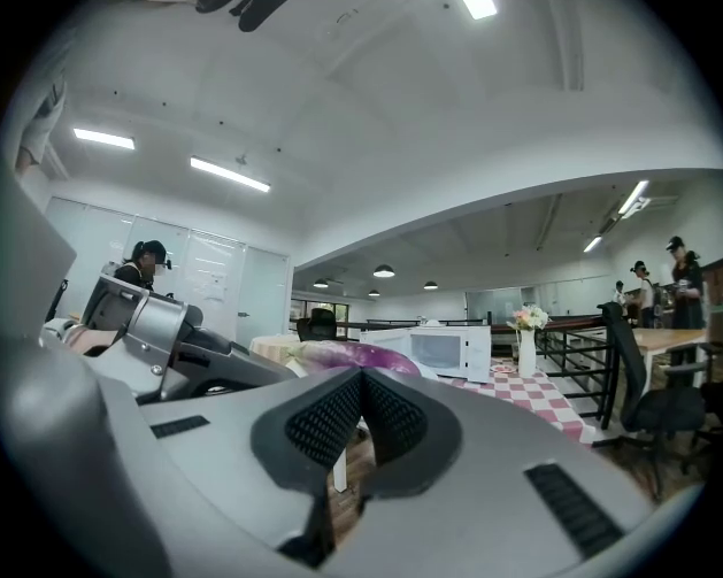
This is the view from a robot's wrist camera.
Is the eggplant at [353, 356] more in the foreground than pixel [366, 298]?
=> Yes
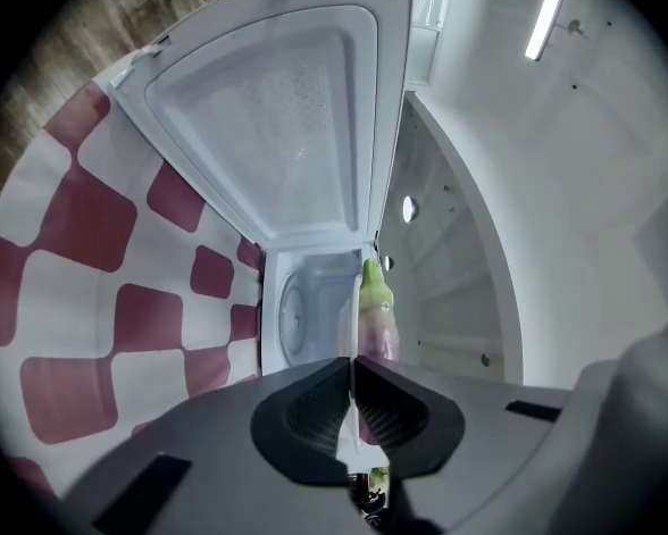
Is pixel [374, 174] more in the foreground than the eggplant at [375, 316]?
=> No
